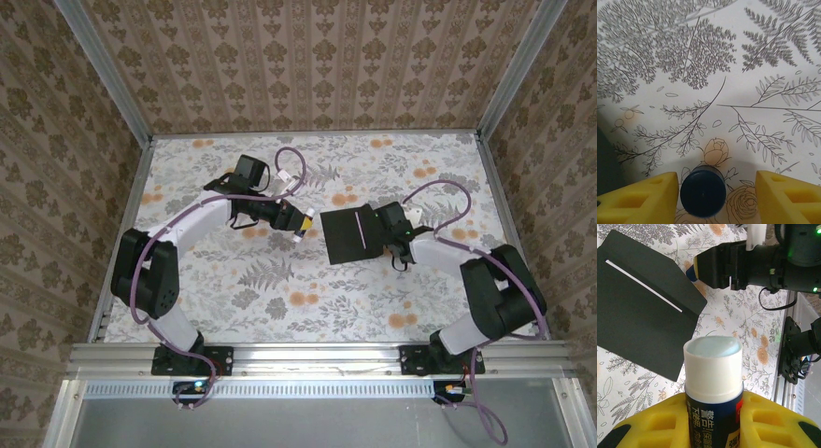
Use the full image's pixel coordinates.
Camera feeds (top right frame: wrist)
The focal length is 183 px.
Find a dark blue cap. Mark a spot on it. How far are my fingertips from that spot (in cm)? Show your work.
Where the fingertips would meet: pixel (717, 181), depth ≈ 9.3 cm
Dark blue cap: pixel (703, 192), depth ≈ 9.6 cm
Ahead = object depth − fingertip depth = 9.6 − 9.3 = 0.3 cm
Right of the fingertips ≈ -0.7 cm
Down from the fingertips ≈ 0.7 cm
Straight-line distance = √(ahead² + right² + down²) = √(0.3² + (-0.7)² + 0.7²) = 1.0 cm
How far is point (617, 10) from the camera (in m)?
0.15
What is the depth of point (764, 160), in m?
0.12
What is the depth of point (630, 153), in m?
0.12
